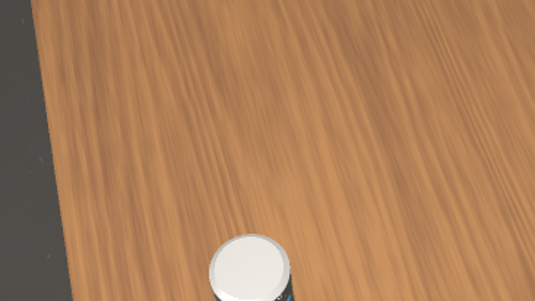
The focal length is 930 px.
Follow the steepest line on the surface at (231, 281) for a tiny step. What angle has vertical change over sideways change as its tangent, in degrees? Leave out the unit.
0
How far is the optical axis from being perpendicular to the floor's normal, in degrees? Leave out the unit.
58
